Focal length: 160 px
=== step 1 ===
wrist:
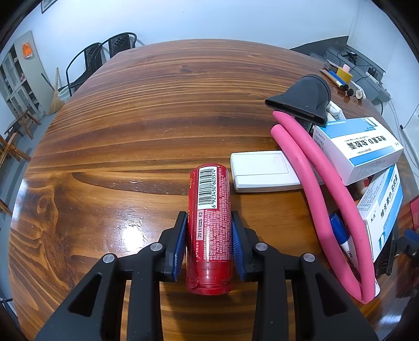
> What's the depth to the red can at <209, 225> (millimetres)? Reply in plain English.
The red can at <209, 225> has a depth from the camera of 97mm.
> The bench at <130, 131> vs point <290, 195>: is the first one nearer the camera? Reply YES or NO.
NO
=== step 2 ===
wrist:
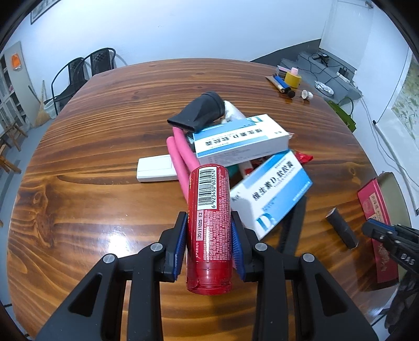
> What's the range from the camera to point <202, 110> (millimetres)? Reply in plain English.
The camera sees point <202, 110> at a depth of 218mm.
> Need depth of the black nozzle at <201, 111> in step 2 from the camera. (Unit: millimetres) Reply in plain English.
Relative to the camera, the black nozzle at <201, 111> in step 2 sits at a depth of 218mm.
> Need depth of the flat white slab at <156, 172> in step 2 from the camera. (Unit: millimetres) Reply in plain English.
Looking through the camera, the flat white slab at <156, 172> in step 2 is about 215mm away.
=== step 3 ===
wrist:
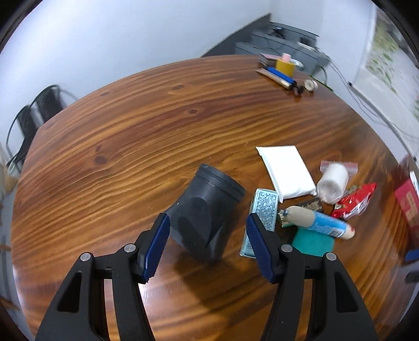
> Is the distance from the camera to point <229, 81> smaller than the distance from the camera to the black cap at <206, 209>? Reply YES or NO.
NO
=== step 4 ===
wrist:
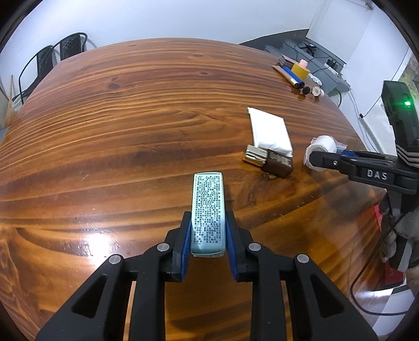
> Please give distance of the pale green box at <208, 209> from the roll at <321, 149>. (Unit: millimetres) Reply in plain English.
Between the pale green box at <208, 209> and the roll at <321, 149>, the distance is 158mm.
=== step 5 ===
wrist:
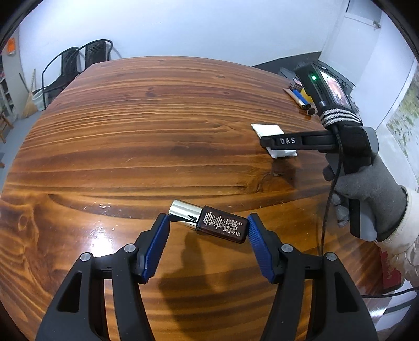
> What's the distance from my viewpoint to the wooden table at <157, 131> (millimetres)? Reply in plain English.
The distance from the camera to the wooden table at <157, 131> is 234mm.
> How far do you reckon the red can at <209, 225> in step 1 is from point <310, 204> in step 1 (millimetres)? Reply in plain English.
A string stretched from the red can at <209, 225> in step 1 to point <310, 204> in step 1 would measure 89mm.
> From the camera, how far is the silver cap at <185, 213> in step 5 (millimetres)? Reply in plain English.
In camera coordinates, the silver cap at <185, 213> in step 5 has a depth of 114mm.
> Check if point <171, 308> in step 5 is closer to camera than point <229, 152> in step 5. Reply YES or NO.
YES
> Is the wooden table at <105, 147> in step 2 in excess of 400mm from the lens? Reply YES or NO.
NO
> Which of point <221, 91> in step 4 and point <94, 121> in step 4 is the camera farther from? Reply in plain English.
Of the pair point <221, 91> in step 4 and point <94, 121> in step 4, the one farther out is point <221, 91> in step 4.
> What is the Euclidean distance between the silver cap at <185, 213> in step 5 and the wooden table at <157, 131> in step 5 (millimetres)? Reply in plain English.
The Euclidean distance from the silver cap at <185, 213> in step 5 to the wooden table at <157, 131> in step 5 measures 165mm.
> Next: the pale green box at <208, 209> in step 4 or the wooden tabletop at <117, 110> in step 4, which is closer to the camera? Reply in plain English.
In the comparison between the pale green box at <208, 209> in step 4 and the wooden tabletop at <117, 110> in step 4, the closer to the camera is the pale green box.
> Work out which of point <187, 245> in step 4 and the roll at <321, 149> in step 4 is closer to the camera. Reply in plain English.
Of point <187, 245> in step 4 and the roll at <321, 149> in step 4, the camera is closer to point <187, 245> in step 4.
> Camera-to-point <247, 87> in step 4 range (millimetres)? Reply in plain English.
As far as I can tell, point <247, 87> in step 4 is 270mm from the camera.
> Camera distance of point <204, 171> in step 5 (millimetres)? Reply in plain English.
Point <204, 171> in step 5 has a depth from the camera of 206mm.
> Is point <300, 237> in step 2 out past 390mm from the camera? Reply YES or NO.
NO
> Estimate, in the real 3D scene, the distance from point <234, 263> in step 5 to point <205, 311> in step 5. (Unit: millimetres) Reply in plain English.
A straight line from point <234, 263> in step 5 to point <205, 311> in step 5 would be 60mm long.
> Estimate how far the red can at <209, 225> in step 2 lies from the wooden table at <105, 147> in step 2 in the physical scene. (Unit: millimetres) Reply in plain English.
Measured in 3D, the distance from the wooden table at <105, 147> in step 2 to the red can at <209, 225> in step 2 is 267mm.
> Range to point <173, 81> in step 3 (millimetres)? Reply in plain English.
The camera sees point <173, 81> in step 3 at a depth of 337mm.
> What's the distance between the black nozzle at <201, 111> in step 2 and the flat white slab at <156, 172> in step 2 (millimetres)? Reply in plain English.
The black nozzle at <201, 111> in step 2 and the flat white slab at <156, 172> in step 2 sit about 107mm from each other.
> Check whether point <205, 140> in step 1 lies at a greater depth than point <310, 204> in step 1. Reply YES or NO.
YES
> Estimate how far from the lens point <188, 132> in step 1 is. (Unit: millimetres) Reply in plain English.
Point <188, 132> in step 1 has a depth from the camera of 181mm.
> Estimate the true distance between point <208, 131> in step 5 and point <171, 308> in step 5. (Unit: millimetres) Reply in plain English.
distance from point <208, 131> in step 5 to point <171, 308> in step 5 is roughly 245mm
